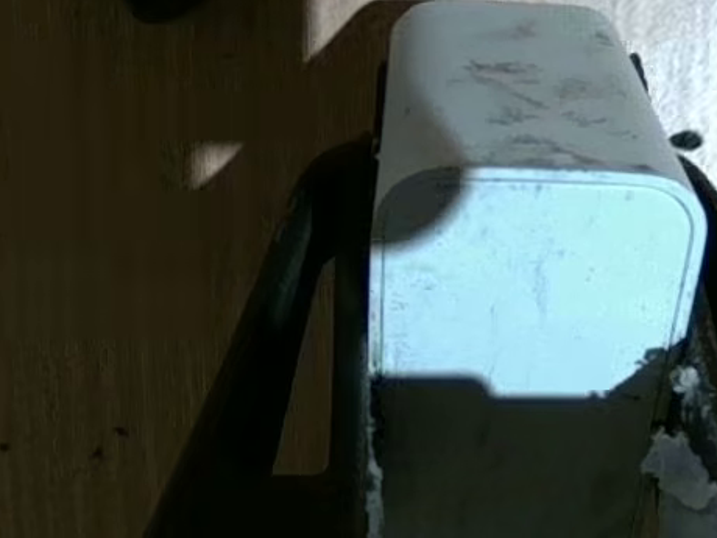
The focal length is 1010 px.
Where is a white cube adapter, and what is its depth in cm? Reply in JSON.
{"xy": [538, 208], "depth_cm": 8.8}
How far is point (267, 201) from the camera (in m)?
0.14
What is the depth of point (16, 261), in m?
0.14
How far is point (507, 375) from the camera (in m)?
0.10
